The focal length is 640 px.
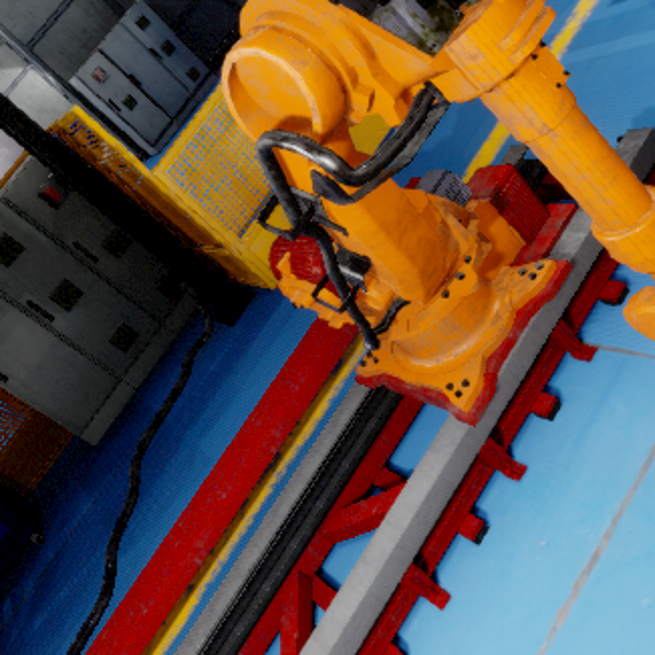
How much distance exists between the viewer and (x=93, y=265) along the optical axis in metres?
5.95

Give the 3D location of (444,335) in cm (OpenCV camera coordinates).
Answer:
(49, 3, 297)

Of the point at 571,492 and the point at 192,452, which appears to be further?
the point at 192,452

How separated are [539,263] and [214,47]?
41.8 feet

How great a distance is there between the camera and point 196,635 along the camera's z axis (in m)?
3.17

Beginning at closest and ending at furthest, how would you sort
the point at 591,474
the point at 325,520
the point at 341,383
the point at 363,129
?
the point at 591,474, the point at 325,520, the point at 341,383, the point at 363,129

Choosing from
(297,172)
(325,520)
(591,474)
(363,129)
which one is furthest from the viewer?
(363,129)

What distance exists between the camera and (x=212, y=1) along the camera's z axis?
13.6 meters

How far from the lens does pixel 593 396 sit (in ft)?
10.1

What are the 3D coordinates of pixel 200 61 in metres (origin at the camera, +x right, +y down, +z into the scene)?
(-2.69, -5.54, 12.99)

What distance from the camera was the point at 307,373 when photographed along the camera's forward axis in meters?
3.49

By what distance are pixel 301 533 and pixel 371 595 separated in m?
0.62

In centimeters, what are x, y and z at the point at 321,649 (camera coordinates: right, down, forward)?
(-5, 130, 267)

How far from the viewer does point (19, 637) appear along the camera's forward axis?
16.4 ft

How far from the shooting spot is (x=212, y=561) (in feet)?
13.3

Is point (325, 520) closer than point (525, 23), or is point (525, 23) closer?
point (525, 23)

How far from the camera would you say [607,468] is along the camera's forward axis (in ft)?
9.31

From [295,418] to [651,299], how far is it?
196 cm

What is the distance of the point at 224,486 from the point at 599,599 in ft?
5.65

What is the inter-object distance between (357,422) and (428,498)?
31.7 inches

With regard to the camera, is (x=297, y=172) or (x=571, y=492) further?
(x=571, y=492)

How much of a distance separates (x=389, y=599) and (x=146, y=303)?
13.8 feet

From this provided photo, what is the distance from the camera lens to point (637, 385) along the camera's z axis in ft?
9.77
